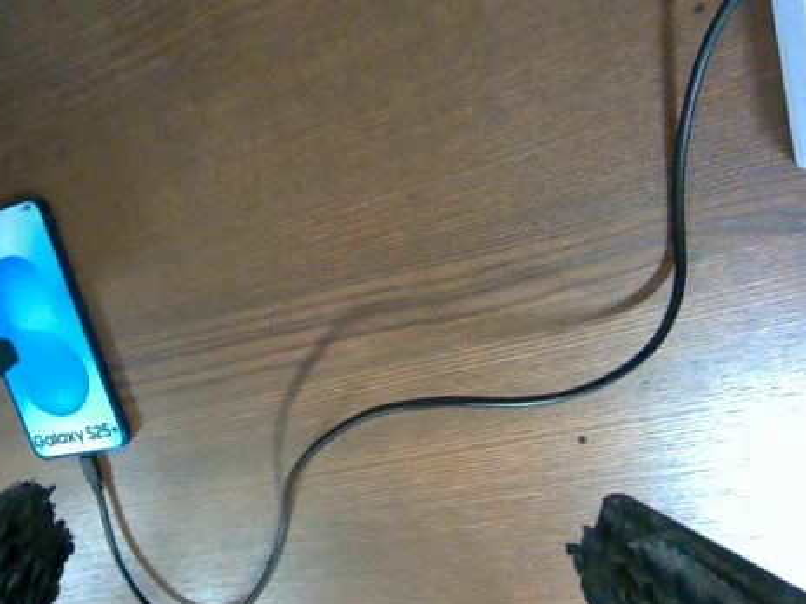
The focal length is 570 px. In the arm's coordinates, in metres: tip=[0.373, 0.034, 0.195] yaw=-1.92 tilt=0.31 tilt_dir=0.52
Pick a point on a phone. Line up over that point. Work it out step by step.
Phone: at (7, 245)
Where the gripper would land: (425, 290)
Error right in the picture ≈ -0.245 m
Error up in the picture ≈ 0.016 m
Picture right, in the arm's axes = (cos(yaw), sin(yaw)) = (cos(-1.92), sin(-1.92)) = (-0.342, -0.940)
Picture up, in the arm's axes = (-sin(yaw), cos(yaw)) = (0.940, -0.342)
Move = error right × picture right + error up × picture up = -0.245 × (-0.342, -0.940) + 0.016 × (0.940, -0.342) = (0.099, 0.225) m
Target = tip + move = (0.373, 0.034) + (0.099, 0.225) = (0.472, 0.259) m
Distance to move = √(0.099² + 0.225²) = 0.246 m
Lined up before the move (within 0.02 m)? 0.246 ≥ 0.02, so no
